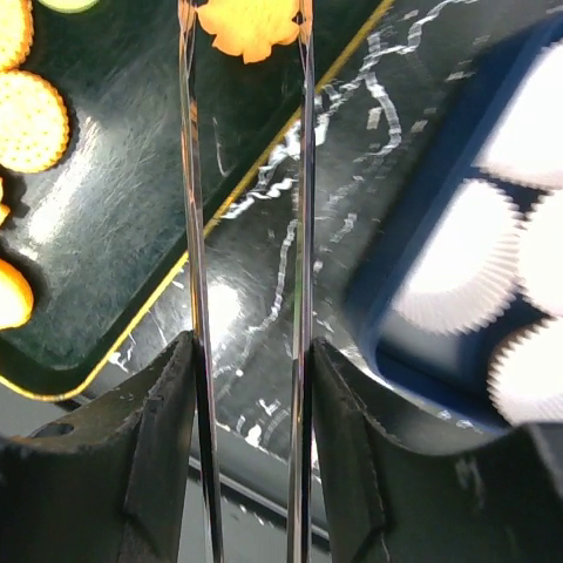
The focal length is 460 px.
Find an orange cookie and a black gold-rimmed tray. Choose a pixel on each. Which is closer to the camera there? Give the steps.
Orange cookie: pixel (18, 112), depth: about 22.6 cm
Black gold-rimmed tray: pixel (94, 229), depth: about 25.3 cm
Comparison: 22.6 < 25.3
Answer: orange cookie
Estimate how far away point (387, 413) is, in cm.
8.4
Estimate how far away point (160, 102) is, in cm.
23.7
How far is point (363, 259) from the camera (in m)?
0.26
